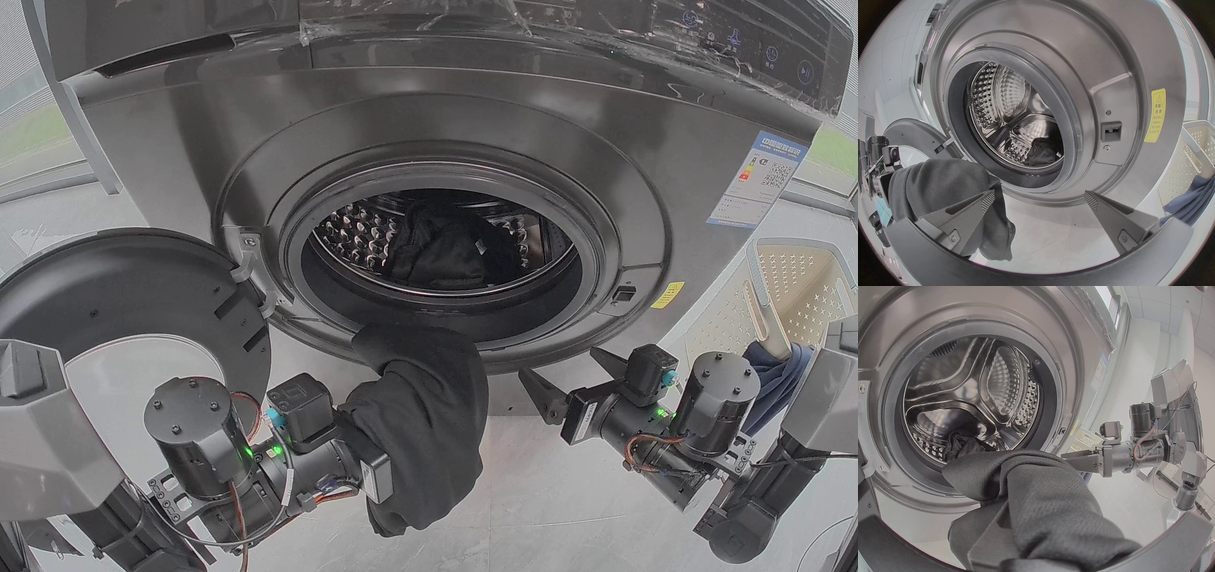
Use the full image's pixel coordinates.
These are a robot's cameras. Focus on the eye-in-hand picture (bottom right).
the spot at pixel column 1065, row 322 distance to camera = 0.144 m
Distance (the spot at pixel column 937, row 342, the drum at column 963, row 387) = 0.306 m
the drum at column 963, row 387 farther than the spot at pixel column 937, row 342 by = 0.260 m
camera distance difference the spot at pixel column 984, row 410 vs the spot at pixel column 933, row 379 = 0.171 m
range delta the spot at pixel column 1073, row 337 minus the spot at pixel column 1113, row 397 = -1.705 m
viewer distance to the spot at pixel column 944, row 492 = 0.162 m
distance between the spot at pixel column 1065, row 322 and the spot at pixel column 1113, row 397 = 2.260 m
